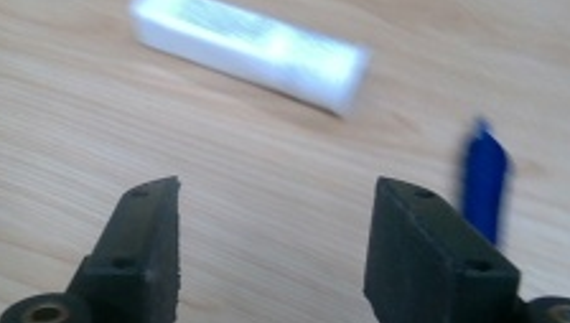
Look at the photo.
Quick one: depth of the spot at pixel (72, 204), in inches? 7.4 in
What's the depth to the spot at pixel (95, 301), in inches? 2.7 in
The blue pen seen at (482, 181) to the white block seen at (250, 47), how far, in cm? 9.4 cm
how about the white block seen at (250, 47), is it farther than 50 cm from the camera Nope
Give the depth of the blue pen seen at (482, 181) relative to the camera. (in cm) 19.7 cm
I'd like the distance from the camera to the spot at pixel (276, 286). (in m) 0.179 m
